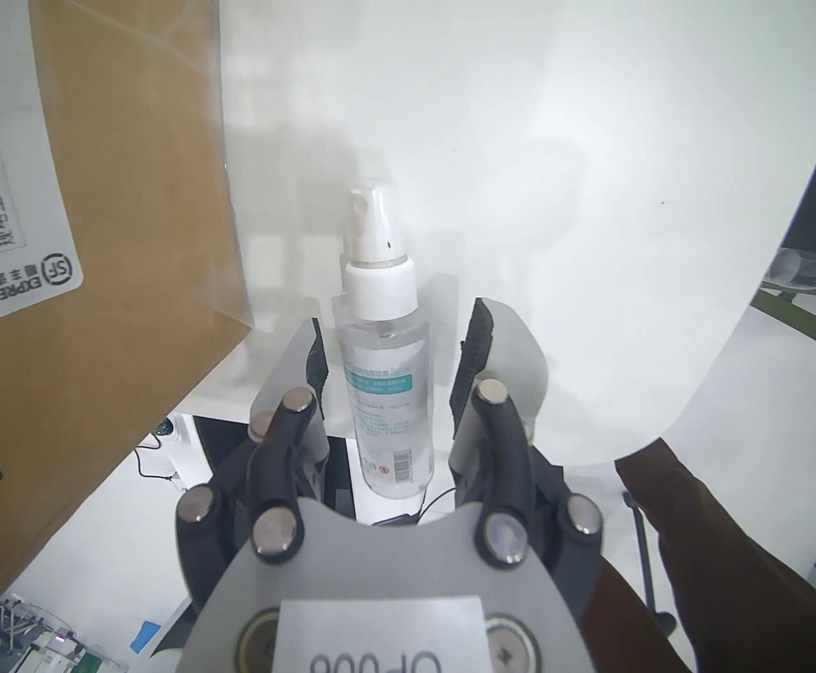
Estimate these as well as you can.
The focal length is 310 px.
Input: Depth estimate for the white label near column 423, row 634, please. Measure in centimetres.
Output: approx. 4.5 centimetres
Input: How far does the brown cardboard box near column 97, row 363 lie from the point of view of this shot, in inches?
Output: approx. 3.1 inches
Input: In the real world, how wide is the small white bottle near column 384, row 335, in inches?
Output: approx. 1.3 inches
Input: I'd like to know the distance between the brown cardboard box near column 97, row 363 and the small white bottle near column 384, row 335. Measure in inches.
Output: approx. 3.2 inches
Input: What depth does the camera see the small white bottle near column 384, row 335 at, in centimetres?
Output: approx. 10.7 centimetres
